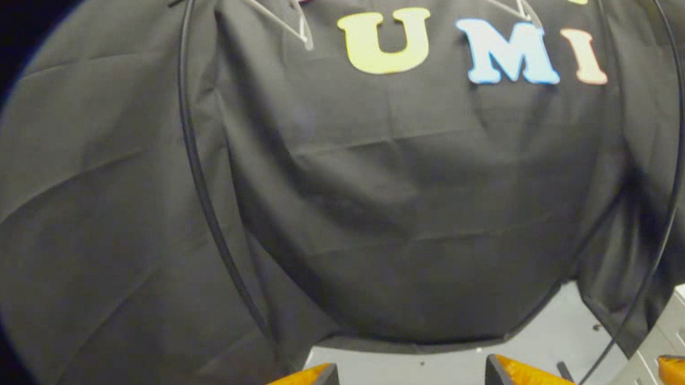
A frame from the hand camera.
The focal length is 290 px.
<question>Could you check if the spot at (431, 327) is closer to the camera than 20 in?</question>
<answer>No</answer>
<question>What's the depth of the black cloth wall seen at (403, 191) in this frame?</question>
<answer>In this image, the depth of the black cloth wall seen at (403, 191) is roughly 35.8 in.</answer>
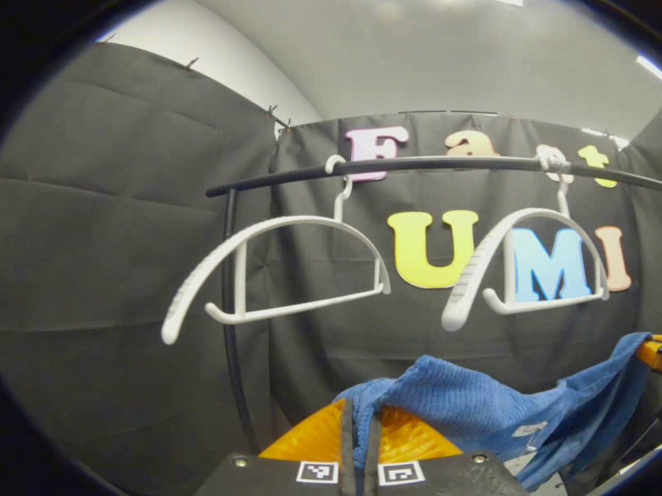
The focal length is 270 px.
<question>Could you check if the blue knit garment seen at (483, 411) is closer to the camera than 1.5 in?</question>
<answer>No</answer>
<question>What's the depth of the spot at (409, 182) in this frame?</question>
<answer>In this image, the depth of the spot at (409, 182) is roughly 37.5 in.</answer>
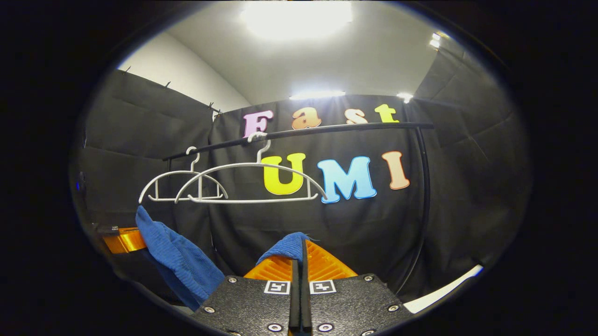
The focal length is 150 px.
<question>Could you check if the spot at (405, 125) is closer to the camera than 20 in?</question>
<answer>Yes</answer>
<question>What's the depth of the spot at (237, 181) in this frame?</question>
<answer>In this image, the depth of the spot at (237, 181) is roughly 41.0 in.</answer>
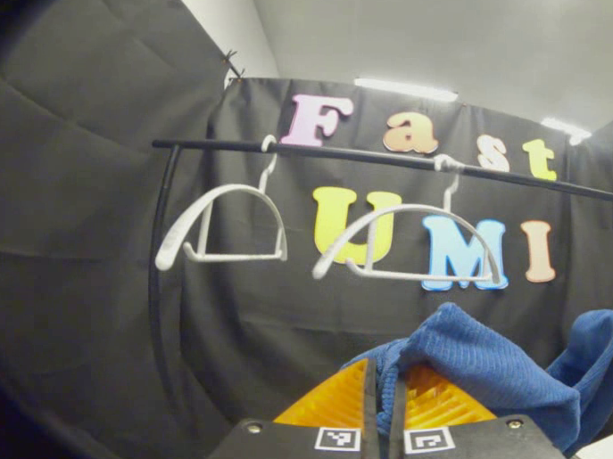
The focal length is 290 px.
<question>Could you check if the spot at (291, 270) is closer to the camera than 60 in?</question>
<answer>Yes</answer>
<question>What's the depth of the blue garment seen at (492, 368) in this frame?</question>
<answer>In this image, the depth of the blue garment seen at (492, 368) is roughly 3.8 in.</answer>
